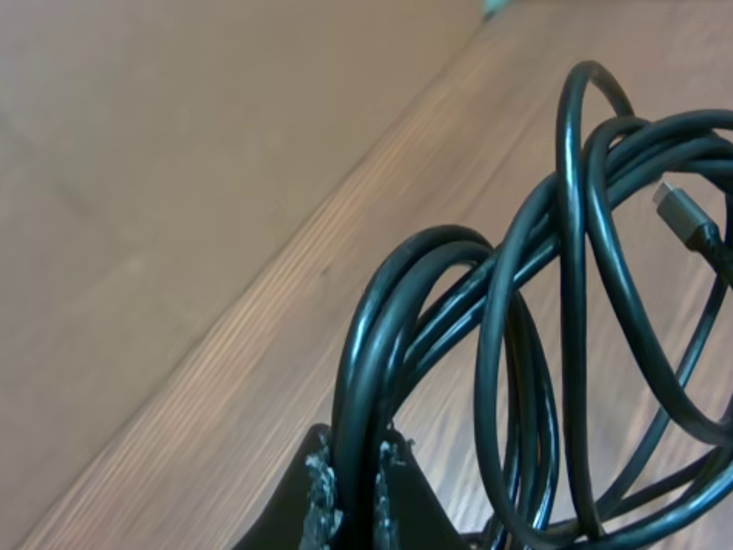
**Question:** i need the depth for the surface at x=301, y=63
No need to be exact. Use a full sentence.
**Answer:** The camera sees the surface at x=301, y=63 at a depth of 52 centimetres.

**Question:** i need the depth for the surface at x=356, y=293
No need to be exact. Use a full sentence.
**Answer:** The camera sees the surface at x=356, y=293 at a depth of 49 centimetres.

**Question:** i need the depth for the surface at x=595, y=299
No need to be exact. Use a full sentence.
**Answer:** The camera sees the surface at x=595, y=299 at a depth of 42 centimetres.

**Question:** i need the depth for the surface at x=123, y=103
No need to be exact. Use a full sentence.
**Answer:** The camera sees the surface at x=123, y=103 at a depth of 39 centimetres.

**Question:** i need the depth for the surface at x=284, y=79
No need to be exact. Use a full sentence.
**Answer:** The camera sees the surface at x=284, y=79 at a depth of 50 centimetres.

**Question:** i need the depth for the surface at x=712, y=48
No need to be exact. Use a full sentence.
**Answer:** The camera sees the surface at x=712, y=48 at a depth of 61 centimetres.

